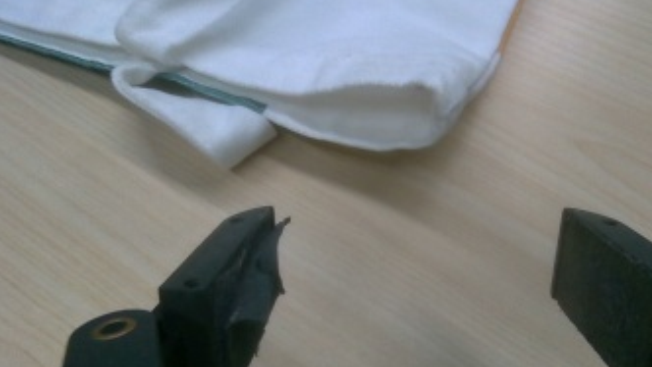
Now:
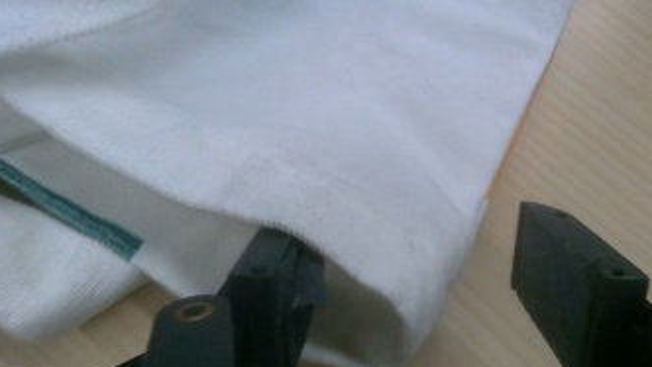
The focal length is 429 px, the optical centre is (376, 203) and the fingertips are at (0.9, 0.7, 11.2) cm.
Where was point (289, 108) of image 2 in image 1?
[341, 28]
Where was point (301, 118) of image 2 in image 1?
[350, 32]
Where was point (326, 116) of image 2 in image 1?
[367, 29]
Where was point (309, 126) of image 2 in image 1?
[357, 36]
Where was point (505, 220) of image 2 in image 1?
[517, 82]
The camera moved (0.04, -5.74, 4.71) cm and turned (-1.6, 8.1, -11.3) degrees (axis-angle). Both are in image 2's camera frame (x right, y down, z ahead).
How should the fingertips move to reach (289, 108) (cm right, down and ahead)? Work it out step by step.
In image 1: (341, 28)
Lens distortion: small
Corrected for the turn = (341, 28) rotated by (1.6, -8.1, 11.3) degrees = (316, 1)
Parallax in y = 1 - 108 = -107 px
Pixels from centre = 1 - 203 = -202 px
Depth = (focal length * move down - pixels from centre * move ahead) / parallax = (429 * (-5.74) - (-202) * 4.71) / (-107) = (-2462.46 - (-951.42)) / (-107) = -1511.04 / (-107) = 14.1 cm
Right of the camera = (x - centre x) * depth / focal length = (289 - 376) * 14.1 / 429 = -2.9 cm
Down from the camera = (y - centre y) * depth / focal length = (108 - 203) * 14.1 / 429 = -3.1 cm
From the fingertips = (right, down, depth) - fingertips = (-2.9, -3.1, 14.1) - (0.9, 0.7, 11.2) = (-3.8, -3.8, 2.9) cm
Between the fingers? no
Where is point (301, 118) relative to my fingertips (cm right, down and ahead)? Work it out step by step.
In image 1: (350, 32)
Lens distortion: small
Corrected for the turn = (350, 32) rotated by (1.6, -8.1, 11.3) degrees = (324, 8)
Parallax in y = 8 - 118 = -110 px
Pixels from centre = 8 - 203 = -195 px
Depth = (focal length * move down - pixels from centre * move ahead) / parallax = (429 * (-5.74) - (-195) * 4.71) / (-110) = (-2462.46 - (-918.45)) / (-110) = -1544.01 / (-110) = 14.0 cm
Right of the camera = (x - centre x) * depth / focal length = (301 - 376) * 14.0 / 429 = -2.4 cm
Down from the camera = (y - centre y) * depth / focal length = (118 - 203) * 14.0 / 429 = -2.8 cm
From the fingertips = (right, down, depth) - fingertips = (-2.4, -2.8, 14.0) - (0.9, 0.7, 11.2) = (-3.3, -3.5, 2.8) cm
Between the fingers? no
